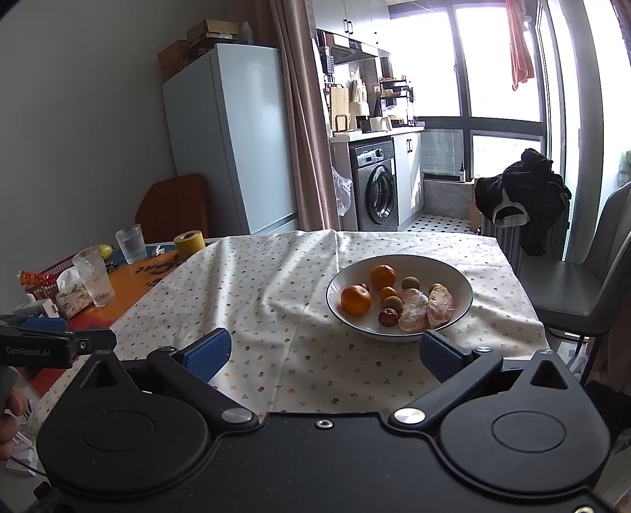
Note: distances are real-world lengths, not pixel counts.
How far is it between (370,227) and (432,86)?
5.564 ft

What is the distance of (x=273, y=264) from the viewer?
0.608 m

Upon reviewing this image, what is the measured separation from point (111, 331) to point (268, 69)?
4.414 ft

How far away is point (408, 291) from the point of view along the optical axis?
0.418 metres

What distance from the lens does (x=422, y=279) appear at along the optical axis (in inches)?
17.86

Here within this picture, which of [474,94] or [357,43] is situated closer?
[357,43]

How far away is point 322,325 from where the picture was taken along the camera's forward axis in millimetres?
403

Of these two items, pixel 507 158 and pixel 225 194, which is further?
pixel 507 158

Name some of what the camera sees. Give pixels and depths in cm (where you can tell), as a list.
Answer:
- white bowl (343, 311)
- dark red fruit (388, 317): 37.5 cm
- grey chair (591, 284)

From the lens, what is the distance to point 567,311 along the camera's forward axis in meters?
0.734

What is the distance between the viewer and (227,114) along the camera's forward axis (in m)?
1.037

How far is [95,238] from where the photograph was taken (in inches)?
43.32

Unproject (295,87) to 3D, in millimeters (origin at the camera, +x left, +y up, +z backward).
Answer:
(137, 834, -1245)

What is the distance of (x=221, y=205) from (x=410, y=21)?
2.644m

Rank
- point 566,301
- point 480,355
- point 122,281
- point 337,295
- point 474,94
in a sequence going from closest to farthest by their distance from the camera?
point 480,355, point 337,295, point 122,281, point 566,301, point 474,94

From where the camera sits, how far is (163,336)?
1.370ft

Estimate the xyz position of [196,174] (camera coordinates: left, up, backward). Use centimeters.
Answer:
(60.0, 40.5, -125.6)

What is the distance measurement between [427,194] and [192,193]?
231.4 centimetres
